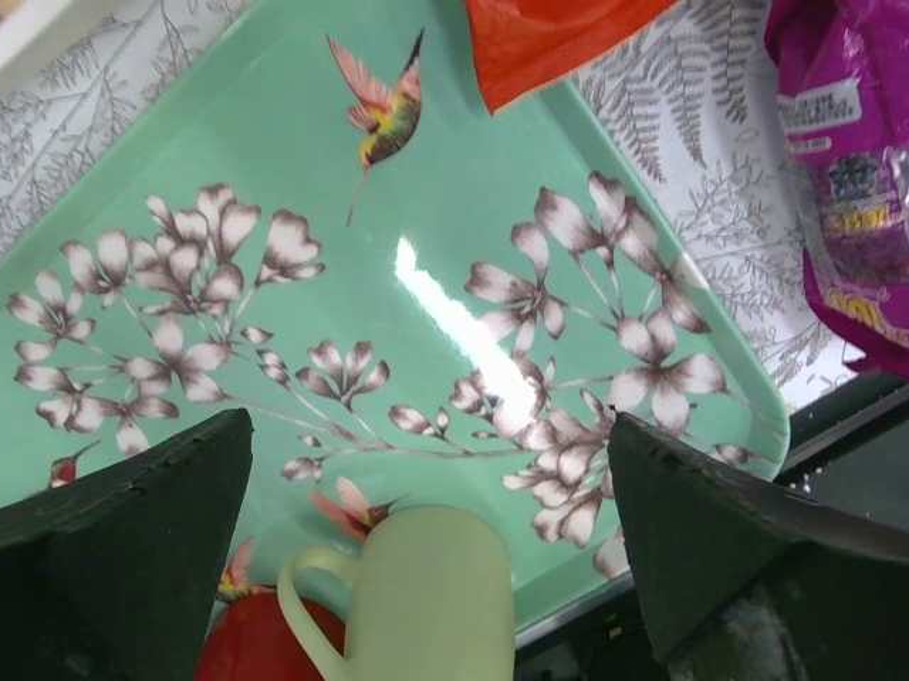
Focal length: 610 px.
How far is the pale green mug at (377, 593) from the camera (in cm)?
29.1
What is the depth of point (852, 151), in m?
0.20
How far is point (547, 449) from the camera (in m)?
0.30
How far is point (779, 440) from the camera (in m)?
0.28
